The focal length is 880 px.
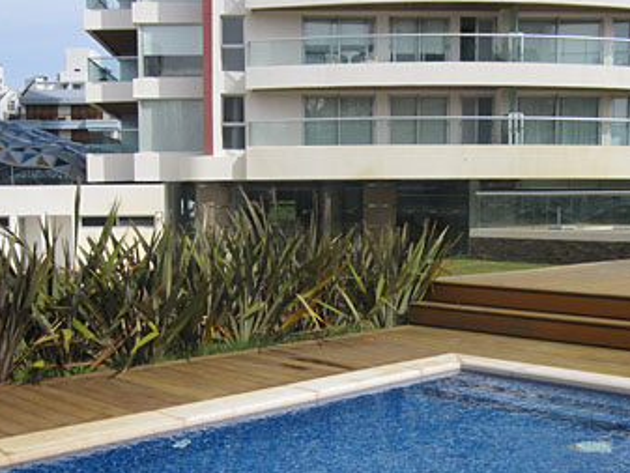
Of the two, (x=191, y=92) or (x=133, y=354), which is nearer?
(x=133, y=354)

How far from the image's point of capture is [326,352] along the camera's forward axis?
339 inches

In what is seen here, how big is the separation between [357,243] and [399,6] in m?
18.3

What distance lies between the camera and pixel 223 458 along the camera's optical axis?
5.46 metres

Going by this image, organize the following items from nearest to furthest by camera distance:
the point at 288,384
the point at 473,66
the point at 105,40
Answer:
1. the point at 288,384
2. the point at 473,66
3. the point at 105,40

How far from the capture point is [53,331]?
7191 millimetres

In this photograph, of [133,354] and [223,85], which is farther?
[223,85]

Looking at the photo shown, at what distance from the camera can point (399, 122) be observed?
2617 cm

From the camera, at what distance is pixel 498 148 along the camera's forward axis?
84.5 ft

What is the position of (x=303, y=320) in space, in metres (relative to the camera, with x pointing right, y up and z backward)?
(-0.12, -0.92, -9.48)

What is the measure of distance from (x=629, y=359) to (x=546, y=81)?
19339 mm

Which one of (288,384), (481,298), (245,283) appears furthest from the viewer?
(481,298)

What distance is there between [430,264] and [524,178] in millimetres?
15705

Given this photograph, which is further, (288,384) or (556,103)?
(556,103)

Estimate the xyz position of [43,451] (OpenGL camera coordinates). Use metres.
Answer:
(-1.63, -1.29, -5.17)

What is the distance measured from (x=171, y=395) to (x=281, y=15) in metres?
22.8

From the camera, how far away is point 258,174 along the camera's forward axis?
2620cm

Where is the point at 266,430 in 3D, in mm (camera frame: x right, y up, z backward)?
(-340, -1356, -6042)

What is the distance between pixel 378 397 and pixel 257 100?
2165 cm

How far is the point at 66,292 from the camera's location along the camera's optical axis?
7.57 m

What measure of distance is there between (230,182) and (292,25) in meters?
5.28

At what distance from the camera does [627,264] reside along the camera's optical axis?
14439 mm

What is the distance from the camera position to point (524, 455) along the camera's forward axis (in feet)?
18.4
